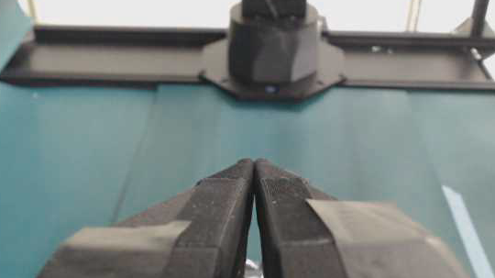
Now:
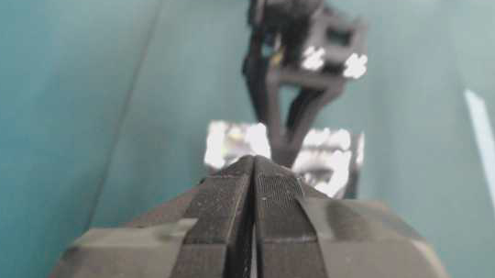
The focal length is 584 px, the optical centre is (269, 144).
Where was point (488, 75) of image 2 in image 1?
[461, 168]
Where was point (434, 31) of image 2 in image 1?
[405, 133]
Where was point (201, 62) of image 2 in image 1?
[185, 174]
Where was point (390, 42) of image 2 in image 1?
[364, 145]
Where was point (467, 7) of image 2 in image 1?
[435, 111]
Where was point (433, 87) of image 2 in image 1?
[409, 182]
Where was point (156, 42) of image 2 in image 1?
[142, 159]
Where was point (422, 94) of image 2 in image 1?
[399, 189]
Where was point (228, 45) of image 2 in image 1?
[211, 157]
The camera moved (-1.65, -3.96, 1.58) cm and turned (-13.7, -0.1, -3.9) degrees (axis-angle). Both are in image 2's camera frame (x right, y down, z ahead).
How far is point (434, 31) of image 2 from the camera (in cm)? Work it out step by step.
In image 1: (405, 133)
Lens distortion: small
With the camera's turn undone = (405, 133) rotated by (13.7, 0.1, 3.9) degrees = (416, 0)
Parallax in y = 0 - 31 = -31 px
Pixels from centre = 0 - 144 = -144 px
Depth = (focal length · move down - pixels from centre · move ahead) / parallax = (584 · (-3.96) - (-144) · 1.58) / (-31) = (-2312.64 - (-227.52)) / (-31) = -2085.12 / (-31) = 67.3 cm
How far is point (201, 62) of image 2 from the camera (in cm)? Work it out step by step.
In image 1: (185, 174)
Lens distortion: small
With the camera's turn undone = (185, 174) rotated by (13.7, 0.1, 3.9) degrees = (188, 27)
Parallax in y = 27 - 62 = -35 px
Pixels from centre = 27 - 144 = -117 px
Depth = (focal length · move down - pixels from centre · move ahead) / parallax = (584 · (-3.96) - (-117) · 1.58) / (-35) = (-2312.64 - (-184.86)) / (-35) = -2127.78 / (-35) = 60.8 cm
